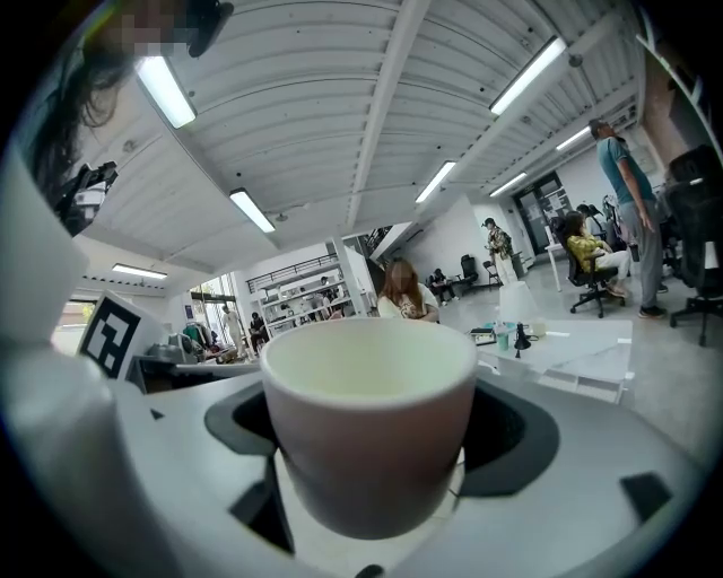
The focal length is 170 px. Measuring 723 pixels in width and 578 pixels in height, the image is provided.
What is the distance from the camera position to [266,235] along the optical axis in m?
3.06

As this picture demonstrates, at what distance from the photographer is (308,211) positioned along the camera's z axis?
3030mm

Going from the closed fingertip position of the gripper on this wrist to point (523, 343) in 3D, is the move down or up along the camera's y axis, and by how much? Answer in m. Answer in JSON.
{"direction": "down", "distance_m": 0.263}

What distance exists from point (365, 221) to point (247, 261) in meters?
3.06

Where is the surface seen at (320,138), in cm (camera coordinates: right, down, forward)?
(-56.1, -170.8, 156.3)

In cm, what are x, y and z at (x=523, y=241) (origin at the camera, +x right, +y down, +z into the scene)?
(451.3, -132.4, 388.8)

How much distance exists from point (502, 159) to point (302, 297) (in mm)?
5379

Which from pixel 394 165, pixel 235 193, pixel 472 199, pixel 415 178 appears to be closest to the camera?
pixel 235 193

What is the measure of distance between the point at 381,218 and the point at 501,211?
343.0 cm

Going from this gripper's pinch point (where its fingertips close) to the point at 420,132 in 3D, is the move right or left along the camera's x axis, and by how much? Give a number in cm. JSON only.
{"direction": "right", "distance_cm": 72.3}

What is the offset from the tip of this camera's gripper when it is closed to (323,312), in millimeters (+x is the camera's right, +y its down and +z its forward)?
(-976, 510, 3507)

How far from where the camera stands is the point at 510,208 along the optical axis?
3.92 meters

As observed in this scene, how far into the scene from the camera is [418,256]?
5472 millimetres

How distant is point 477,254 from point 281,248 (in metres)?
5.01

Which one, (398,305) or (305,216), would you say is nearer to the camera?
(398,305)

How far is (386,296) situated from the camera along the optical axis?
4.223 feet

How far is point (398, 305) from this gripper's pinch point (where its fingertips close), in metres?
1.15

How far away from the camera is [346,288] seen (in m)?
3.90

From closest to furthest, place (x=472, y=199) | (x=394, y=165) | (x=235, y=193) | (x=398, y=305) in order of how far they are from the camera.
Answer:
(x=398, y=305), (x=235, y=193), (x=394, y=165), (x=472, y=199)

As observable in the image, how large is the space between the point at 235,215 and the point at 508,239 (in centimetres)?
487.3

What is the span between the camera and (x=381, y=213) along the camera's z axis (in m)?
4.20

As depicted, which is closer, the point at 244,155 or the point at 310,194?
the point at 244,155

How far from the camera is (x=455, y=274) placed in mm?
4622

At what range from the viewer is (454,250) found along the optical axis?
181.01 inches

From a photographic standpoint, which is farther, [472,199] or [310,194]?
[472,199]

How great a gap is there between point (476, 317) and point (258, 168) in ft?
12.93

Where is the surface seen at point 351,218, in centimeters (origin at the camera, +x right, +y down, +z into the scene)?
(-38.6, -153.9, 370.2)
